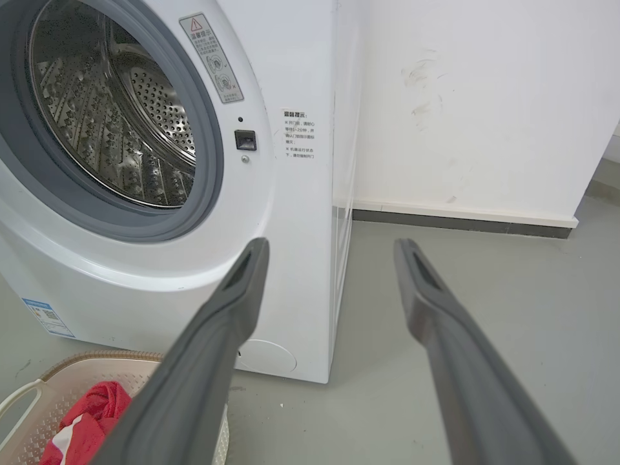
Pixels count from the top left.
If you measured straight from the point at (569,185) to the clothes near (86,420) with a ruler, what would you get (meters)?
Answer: 1.200 meters
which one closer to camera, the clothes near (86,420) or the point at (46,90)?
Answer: the clothes near (86,420)
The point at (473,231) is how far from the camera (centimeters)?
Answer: 100.0 centimeters
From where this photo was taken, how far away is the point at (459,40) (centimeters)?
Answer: 72.8 centimeters
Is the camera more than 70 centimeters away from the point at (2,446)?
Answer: no
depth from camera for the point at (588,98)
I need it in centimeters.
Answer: 73.5 centimeters
